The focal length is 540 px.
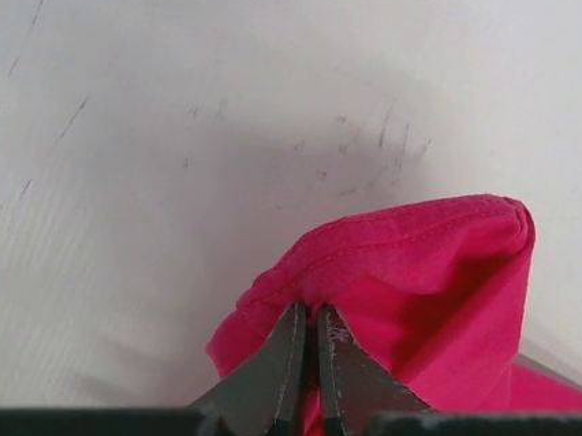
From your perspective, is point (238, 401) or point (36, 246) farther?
point (36, 246)

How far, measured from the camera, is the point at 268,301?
0.158 meters

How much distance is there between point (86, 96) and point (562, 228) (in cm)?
22.7

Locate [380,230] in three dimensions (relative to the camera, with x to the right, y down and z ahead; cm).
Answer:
(2.7, 0.4, 15.8)

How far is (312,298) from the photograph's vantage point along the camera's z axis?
15.2cm

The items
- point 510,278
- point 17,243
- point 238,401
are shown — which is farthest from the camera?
point 17,243

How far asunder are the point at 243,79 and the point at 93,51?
60 millimetres

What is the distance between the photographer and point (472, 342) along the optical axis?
0.174 metres

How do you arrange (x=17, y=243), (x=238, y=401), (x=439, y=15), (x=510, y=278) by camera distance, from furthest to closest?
(x=439, y=15) → (x=17, y=243) → (x=510, y=278) → (x=238, y=401)

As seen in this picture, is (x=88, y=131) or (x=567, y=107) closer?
(x=88, y=131)

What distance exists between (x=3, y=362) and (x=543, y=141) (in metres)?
0.262

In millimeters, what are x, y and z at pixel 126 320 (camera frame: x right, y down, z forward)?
(-70, 44, 229)

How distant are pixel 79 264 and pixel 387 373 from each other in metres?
0.169

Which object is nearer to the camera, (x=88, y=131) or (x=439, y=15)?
(x=88, y=131)

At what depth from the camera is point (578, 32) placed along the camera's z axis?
0.256 m

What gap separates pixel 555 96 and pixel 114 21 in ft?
0.662

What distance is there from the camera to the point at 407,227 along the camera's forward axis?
6.29 inches

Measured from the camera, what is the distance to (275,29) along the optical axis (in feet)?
0.761

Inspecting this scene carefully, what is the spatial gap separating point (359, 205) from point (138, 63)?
11.0cm

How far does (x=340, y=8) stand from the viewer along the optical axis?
0.236 meters

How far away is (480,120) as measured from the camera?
0.820 ft

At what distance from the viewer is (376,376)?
0.090 m

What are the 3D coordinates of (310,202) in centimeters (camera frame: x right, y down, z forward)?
(0.9, -0.6, 23.9)
